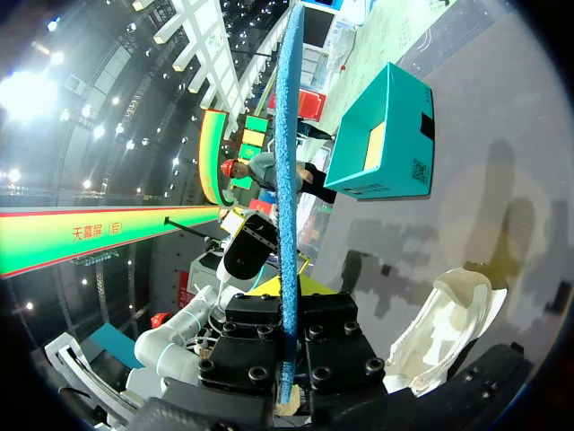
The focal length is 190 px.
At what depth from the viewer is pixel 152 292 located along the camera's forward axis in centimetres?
589.4

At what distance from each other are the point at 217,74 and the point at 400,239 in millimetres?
7876

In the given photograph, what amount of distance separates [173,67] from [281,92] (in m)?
6.716

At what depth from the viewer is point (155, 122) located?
432.3cm

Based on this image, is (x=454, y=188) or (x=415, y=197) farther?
(x=415, y=197)

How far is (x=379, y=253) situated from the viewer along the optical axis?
1.461ft

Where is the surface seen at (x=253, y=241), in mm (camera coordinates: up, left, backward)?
(-56, 62, -305)

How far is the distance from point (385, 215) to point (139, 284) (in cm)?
831.9

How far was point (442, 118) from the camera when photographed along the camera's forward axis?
0.957 feet

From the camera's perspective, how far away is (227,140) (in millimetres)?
7249

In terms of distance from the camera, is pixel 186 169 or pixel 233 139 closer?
pixel 186 169

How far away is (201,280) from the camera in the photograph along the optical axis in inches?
182.72

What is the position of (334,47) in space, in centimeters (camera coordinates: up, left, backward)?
(527.7, -144.2, -453.0)

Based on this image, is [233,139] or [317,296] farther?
[233,139]

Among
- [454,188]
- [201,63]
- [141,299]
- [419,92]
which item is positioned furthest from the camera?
[141,299]

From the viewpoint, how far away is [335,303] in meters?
0.077

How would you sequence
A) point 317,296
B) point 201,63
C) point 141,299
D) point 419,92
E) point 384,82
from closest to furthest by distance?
point 317,296 < point 419,92 < point 384,82 < point 201,63 < point 141,299

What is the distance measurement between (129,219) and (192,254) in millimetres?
3192

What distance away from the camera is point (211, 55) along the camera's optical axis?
4642 millimetres

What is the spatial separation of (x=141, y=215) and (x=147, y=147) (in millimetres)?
2221

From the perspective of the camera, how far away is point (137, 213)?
4.715 metres

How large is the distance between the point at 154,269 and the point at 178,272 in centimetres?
112.2

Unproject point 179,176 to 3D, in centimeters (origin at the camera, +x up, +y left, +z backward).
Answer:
(117.9, 434.0, -644.3)
